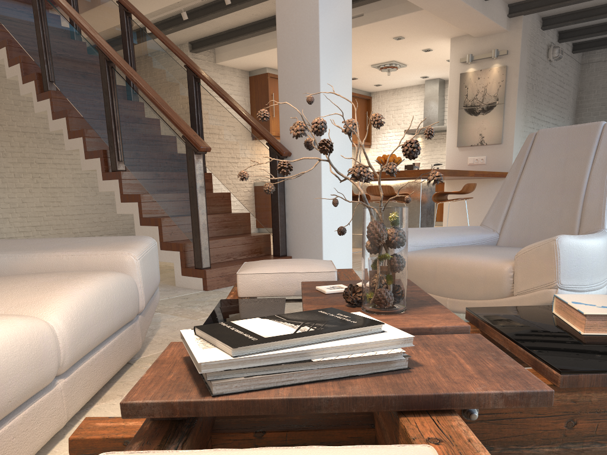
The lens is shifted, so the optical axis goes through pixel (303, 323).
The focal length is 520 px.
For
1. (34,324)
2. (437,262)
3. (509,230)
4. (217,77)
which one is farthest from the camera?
(217,77)

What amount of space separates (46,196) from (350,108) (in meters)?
5.88

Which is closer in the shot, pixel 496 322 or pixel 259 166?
pixel 496 322

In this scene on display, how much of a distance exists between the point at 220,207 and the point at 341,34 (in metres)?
1.80

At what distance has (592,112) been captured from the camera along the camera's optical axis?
30.6ft

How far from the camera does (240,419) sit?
1152mm

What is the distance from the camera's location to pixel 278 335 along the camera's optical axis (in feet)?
2.99

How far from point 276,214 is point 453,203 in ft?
14.1

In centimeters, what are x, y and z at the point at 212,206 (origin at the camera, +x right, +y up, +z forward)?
(-85, 109, 481)

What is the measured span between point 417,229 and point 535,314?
128 cm

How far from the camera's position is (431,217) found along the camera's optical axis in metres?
6.24

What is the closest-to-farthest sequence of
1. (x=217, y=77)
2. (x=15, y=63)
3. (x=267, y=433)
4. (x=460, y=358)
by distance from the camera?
1. (x=460, y=358)
2. (x=267, y=433)
3. (x=15, y=63)
4. (x=217, y=77)

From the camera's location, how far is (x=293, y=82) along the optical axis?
4245 mm

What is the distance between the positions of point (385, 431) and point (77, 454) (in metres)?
0.65

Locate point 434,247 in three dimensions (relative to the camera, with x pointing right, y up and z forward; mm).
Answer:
(663, 388, 2620)

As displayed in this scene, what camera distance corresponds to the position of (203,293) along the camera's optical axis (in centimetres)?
383

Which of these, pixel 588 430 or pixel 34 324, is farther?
pixel 34 324

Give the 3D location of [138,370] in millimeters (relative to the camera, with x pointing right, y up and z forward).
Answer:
(-691, -196, 2163)

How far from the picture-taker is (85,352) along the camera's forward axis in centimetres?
167

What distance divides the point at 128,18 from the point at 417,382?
5809 mm

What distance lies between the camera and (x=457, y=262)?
2191 mm

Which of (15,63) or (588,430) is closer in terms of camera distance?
(588,430)

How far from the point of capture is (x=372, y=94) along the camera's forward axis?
1132cm
